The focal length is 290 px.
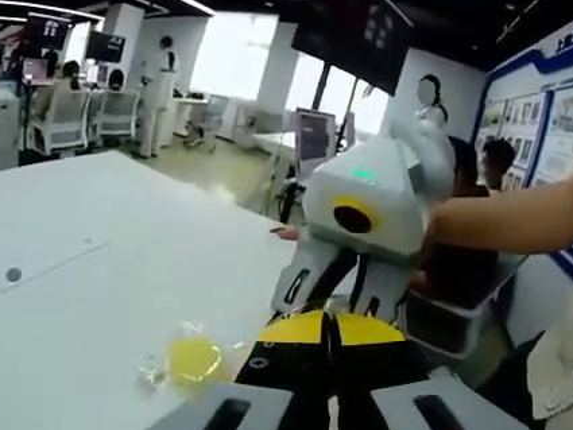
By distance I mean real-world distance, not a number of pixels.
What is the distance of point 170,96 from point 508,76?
4418 millimetres

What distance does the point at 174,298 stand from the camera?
1.577ft

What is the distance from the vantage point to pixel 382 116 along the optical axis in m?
4.293

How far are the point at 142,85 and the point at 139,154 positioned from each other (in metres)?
0.904

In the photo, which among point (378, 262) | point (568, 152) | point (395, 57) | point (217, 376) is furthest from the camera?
point (568, 152)

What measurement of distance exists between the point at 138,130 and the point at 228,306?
11.592 ft

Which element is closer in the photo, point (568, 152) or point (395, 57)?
point (395, 57)

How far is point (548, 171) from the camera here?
1439mm

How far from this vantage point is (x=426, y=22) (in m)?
2.903

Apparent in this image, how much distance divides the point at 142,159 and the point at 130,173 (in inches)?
110.90

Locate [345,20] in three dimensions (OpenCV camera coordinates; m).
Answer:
(0.168, -0.601, 0.727)

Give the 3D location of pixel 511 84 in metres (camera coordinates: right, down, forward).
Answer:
(2.645, -1.501, 2.338)

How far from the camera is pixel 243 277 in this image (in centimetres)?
59.9

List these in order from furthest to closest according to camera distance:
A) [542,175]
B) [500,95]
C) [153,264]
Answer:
[500,95] > [542,175] > [153,264]

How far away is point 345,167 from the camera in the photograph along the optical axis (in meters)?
0.145

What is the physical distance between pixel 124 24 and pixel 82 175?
20.161 ft

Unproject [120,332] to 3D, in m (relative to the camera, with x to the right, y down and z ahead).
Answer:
(-0.266, 0.190, 0.369)

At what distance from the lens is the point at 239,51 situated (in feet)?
15.482

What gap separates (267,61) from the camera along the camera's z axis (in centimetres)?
462.8

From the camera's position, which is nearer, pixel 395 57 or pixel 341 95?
pixel 395 57

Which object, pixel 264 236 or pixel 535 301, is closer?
pixel 264 236

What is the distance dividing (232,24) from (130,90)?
3118mm

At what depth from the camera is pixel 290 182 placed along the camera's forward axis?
3.100 feet
